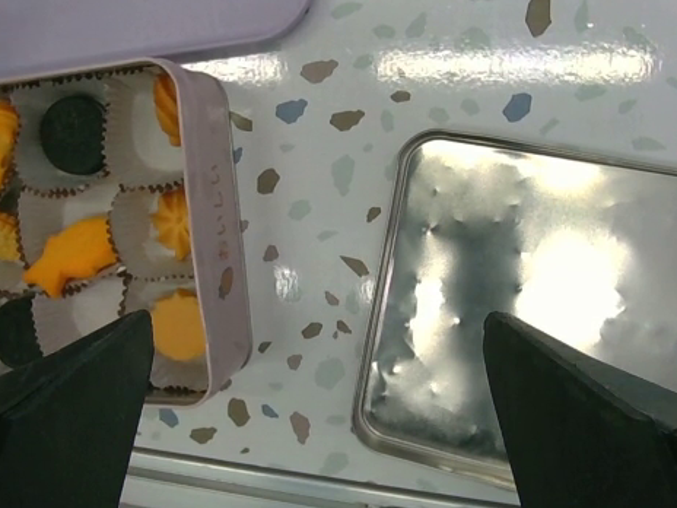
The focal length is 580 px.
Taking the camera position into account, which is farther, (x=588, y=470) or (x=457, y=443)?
(x=457, y=443)

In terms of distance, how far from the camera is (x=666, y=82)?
281 millimetres

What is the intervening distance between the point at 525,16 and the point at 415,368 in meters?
0.195

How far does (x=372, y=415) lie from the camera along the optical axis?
1.112ft

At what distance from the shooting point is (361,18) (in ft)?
1.002

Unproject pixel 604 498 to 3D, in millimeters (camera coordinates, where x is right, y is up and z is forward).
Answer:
(41, -37, 88)

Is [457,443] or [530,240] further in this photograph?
[457,443]

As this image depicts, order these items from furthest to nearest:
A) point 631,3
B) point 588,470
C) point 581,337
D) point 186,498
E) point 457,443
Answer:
point 186,498, point 457,443, point 581,337, point 631,3, point 588,470

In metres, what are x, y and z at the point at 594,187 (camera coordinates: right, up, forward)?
(0.130, 0.034, 0.295)

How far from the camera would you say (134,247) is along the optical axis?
1.081ft

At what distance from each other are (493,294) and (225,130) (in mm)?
174

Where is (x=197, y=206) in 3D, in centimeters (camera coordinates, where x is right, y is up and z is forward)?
(-7.1, 2.4, 28.8)

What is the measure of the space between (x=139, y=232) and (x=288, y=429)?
14.9 centimetres

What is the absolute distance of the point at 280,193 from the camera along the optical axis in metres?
0.330

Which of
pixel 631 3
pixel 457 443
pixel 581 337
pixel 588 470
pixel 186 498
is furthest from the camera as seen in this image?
pixel 186 498

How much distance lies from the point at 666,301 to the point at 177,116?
0.267 metres

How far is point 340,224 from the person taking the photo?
326 millimetres

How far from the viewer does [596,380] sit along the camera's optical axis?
9.7cm

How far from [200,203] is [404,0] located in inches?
5.89

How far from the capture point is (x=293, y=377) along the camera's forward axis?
34.7 centimetres

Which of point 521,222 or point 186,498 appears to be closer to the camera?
point 521,222

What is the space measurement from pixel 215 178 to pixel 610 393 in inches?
9.87

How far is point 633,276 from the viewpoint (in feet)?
0.976
